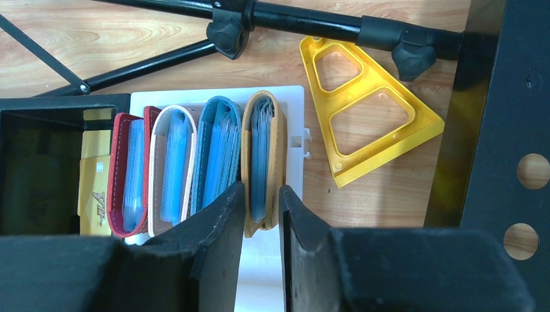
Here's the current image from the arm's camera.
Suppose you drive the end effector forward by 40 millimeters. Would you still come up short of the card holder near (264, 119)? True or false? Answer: False.
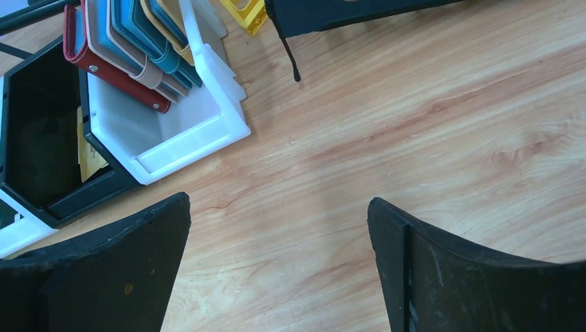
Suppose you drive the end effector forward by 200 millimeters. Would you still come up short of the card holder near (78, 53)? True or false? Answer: False.
